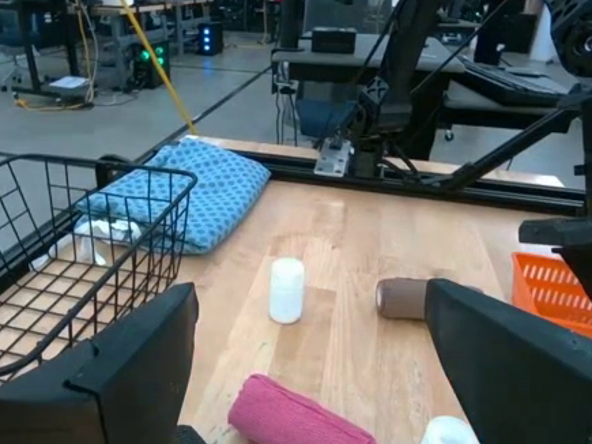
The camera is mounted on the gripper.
Q1. Which is closer to where the photo was taken from, the spot at pixel (550, 288) or the spot at pixel (447, 392)? Use a full sentence.
A1. Out of the spot at pixel (550, 288) and the spot at pixel (447, 392), closest to the camera is the spot at pixel (447, 392).

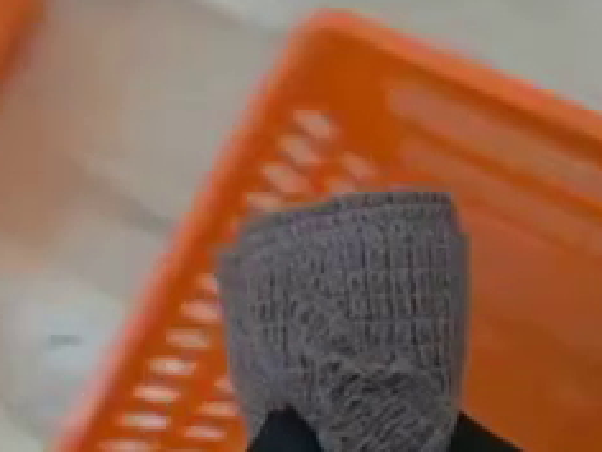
Q2. Which is closer to where the photo was taken from, the spot at pixel (424, 399) or the spot at pixel (187, 195)? Use a full sentence.
A2. Out of the spot at pixel (424, 399) and the spot at pixel (187, 195), closest to the camera is the spot at pixel (424, 399).

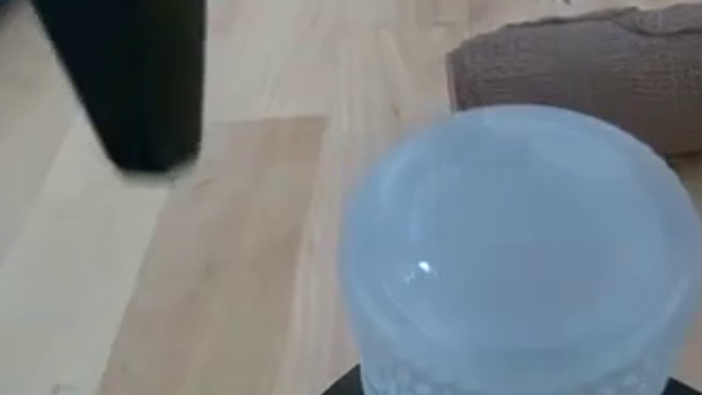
Q3. Which is closer to where the photo was taken from, the spot at pixel (196, 185) or the spot at pixel (537, 41)? Use a full sentence.
A3. Out of the spot at pixel (196, 185) and the spot at pixel (537, 41), closest to the camera is the spot at pixel (537, 41).

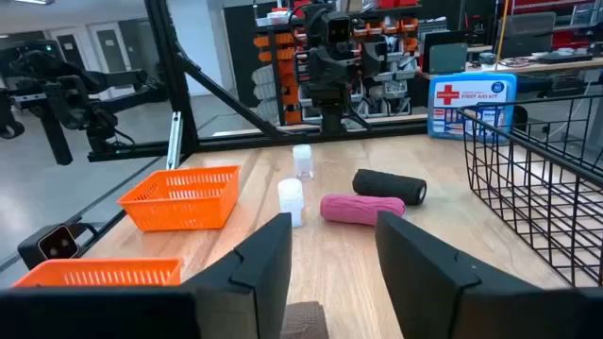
Q4. Which is closer to where the photo was taken from, the spot at pixel (94, 228) or the spot at pixel (398, 26)? Use a full sentence.
A4. Out of the spot at pixel (94, 228) and the spot at pixel (398, 26), closest to the camera is the spot at pixel (94, 228).

